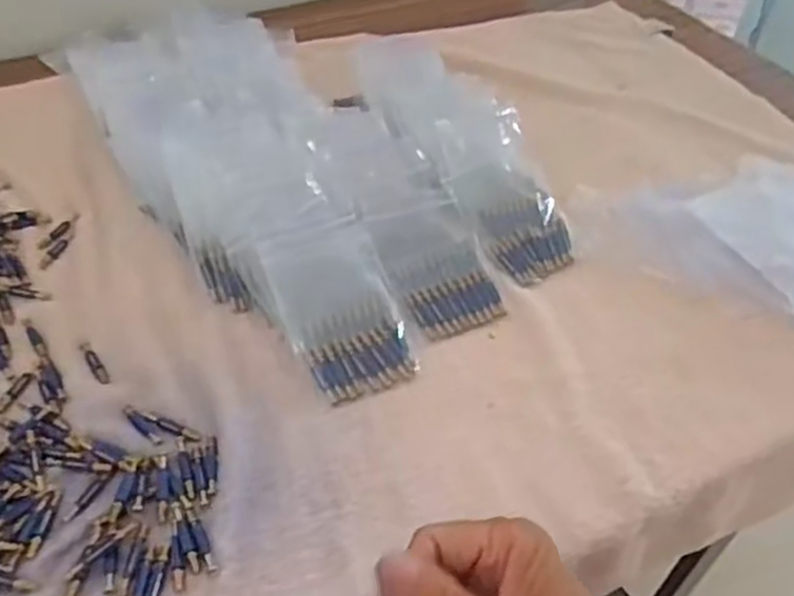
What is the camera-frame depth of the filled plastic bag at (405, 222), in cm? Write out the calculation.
Edges: (355, 105), (464, 330)
True span across the view ≈ 18.5 cm
Span in pixels = sqrt((464 - 355)^2 + (330 - 105)^2) = 250 px
Focal length ≈ 740 px
Distance from the camera = focal length * true span / span in pixels = 740 * 18.5 / 250 = 54.8 cm
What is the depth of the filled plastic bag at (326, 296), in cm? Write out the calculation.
Edges: (305, 214), (379, 391)
True span across the view ≈ 12.9 cm
Span in pixels = sqrt((379 - 305)^2 + (391 - 214)^2) = 192 px
Distance from the camera = focal length * true span / span in pixels = 740 * 12.9 / 192 = 49.7 cm
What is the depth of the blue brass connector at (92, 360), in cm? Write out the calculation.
Edges: (81, 343), (107, 384)
True span across the view ≈ 3.1 cm
Span in pixels = sqrt((107 - 81)^2 + (384 - 343)^2) = 49 px
Distance from the camera = focal length * true span / span in pixels = 740 * 3.1 / 49 = 46.8 cm
